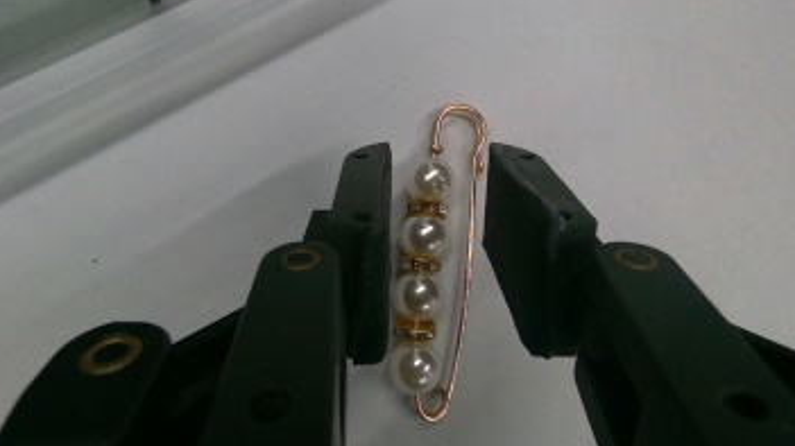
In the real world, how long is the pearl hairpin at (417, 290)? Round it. approximately 0.07 meters
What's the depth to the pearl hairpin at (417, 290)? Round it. approximately 0.11 meters
